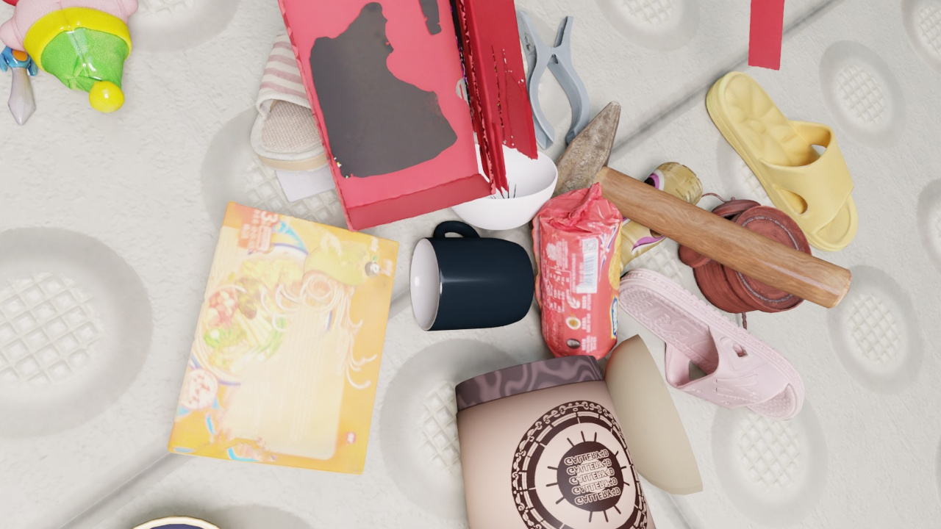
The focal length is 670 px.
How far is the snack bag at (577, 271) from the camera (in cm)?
64.2
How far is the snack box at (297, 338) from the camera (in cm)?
55.6
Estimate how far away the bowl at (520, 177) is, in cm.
66.0
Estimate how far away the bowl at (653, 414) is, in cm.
63.7
